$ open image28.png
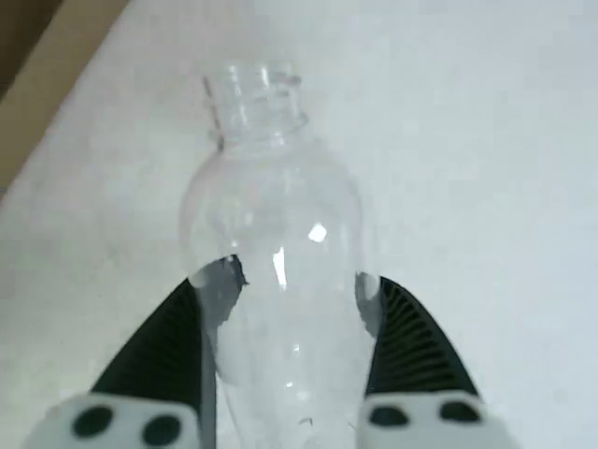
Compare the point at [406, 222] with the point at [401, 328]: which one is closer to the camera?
the point at [401, 328]
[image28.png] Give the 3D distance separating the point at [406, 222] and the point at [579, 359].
0.137 metres
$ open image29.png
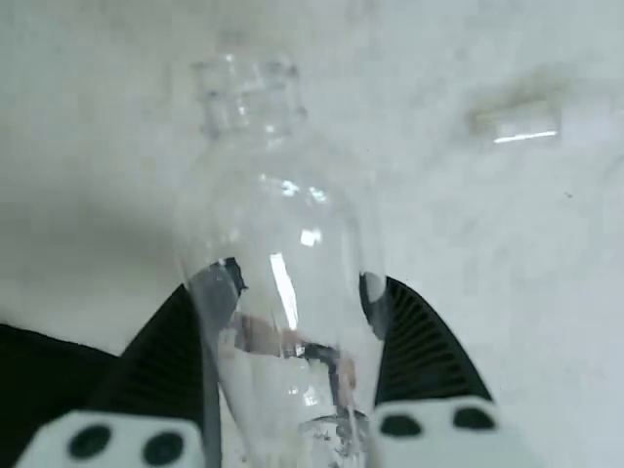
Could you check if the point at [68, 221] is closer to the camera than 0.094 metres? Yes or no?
no
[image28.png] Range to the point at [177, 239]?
0.181 metres
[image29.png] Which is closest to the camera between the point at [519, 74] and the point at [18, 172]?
the point at [519, 74]
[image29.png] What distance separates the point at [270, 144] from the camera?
0.167 metres
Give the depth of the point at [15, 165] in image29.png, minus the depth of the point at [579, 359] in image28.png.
-0.041 metres
